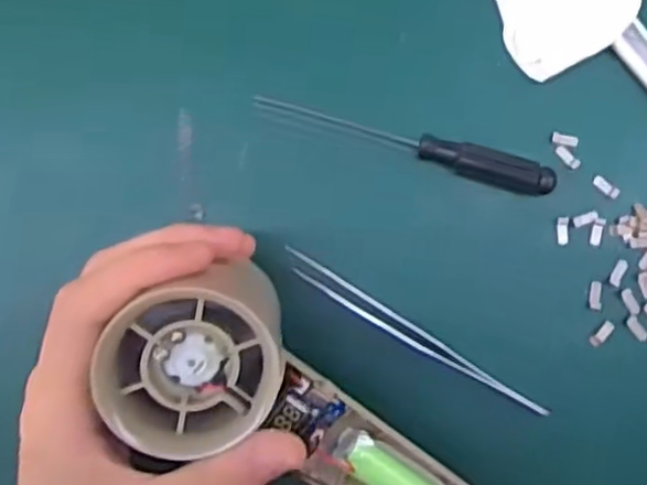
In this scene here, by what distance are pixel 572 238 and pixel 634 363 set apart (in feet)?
0.20

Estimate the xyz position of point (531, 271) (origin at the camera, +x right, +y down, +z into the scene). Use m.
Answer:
(0.092, 0.013, 0.329)

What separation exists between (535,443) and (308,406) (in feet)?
0.36

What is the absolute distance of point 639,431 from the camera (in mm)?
324

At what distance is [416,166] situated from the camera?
33.6 cm

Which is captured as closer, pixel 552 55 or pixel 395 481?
pixel 395 481

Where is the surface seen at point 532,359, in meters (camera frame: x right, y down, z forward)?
(0.091, 0.051, 0.327)

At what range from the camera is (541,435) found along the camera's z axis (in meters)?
0.33

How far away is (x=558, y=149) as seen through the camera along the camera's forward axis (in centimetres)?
32.8

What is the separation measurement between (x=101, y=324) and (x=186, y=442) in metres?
0.05

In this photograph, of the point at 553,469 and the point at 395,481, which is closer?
the point at 395,481

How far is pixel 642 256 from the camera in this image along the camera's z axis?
0.33 meters

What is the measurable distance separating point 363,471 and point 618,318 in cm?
13.1

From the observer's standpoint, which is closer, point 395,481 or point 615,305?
point 395,481

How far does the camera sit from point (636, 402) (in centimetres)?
32.4

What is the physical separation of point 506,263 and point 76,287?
17.4cm

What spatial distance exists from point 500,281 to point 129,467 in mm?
164

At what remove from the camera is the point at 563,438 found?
0.33 metres

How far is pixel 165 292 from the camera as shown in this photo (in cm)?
25.2

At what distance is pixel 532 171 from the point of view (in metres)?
0.32

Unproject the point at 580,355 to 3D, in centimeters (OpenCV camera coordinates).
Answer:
(11.2, 5.0, 32.7)
